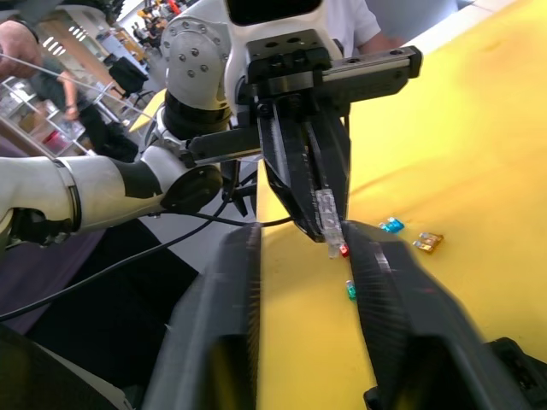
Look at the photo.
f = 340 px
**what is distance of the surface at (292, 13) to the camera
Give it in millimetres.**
159 mm

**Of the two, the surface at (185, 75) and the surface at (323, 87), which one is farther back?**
the surface at (185, 75)

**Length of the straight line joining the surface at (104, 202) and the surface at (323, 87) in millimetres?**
219 mm

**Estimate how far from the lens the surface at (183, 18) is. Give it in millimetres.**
241 mm

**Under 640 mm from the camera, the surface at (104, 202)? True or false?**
true

